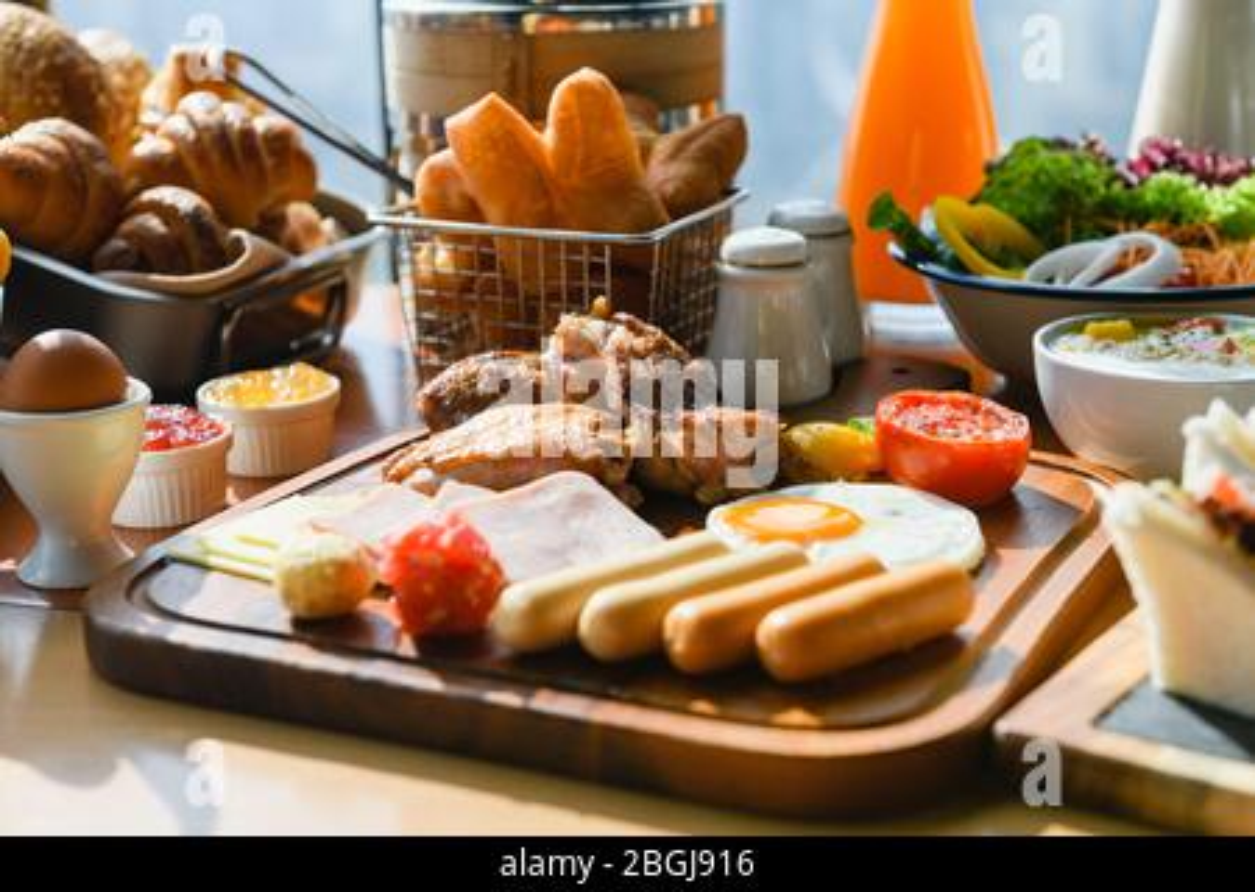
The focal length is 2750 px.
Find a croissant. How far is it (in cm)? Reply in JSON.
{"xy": [227, 160], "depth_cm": 113.6}
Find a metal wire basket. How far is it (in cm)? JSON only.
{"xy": [550, 280], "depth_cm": 109.2}
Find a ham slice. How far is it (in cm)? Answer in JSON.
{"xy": [511, 522], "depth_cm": 90.1}
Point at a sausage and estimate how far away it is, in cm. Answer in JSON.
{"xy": [578, 583], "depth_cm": 83.8}
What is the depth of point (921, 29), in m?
1.242
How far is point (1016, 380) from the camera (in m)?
1.126
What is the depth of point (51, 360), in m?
0.905
